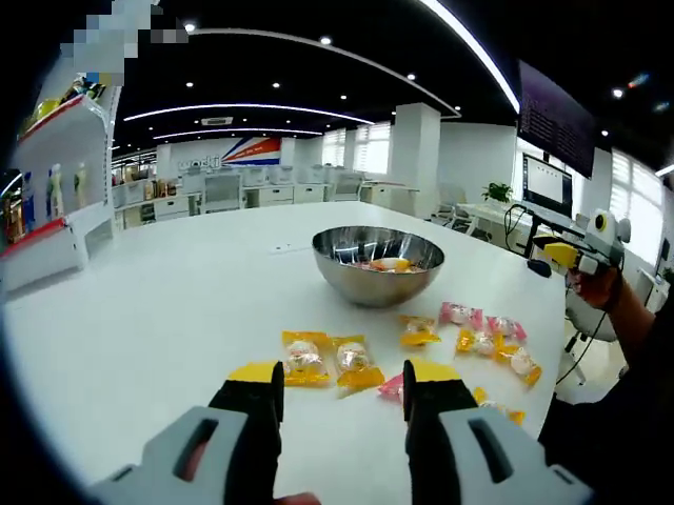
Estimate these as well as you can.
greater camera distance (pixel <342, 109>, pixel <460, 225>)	Pixel <342, 109>.
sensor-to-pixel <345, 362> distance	0.7 feet.
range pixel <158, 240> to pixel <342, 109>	18.5 feet.
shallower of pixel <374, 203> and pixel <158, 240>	Pixel <158, 240>.
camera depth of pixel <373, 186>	9.8 feet.
